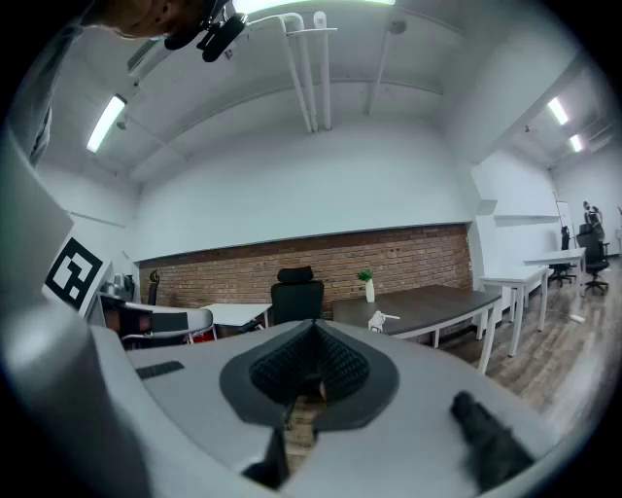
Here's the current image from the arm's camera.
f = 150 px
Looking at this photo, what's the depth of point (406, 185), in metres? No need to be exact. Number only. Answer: 1.44
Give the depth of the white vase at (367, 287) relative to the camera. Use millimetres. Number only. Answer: 1252
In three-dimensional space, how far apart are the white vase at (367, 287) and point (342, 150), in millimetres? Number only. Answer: 1577
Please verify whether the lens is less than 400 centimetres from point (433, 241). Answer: Yes.
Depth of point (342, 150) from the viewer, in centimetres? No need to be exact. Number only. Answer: 158
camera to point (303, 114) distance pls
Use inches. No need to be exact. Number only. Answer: 54
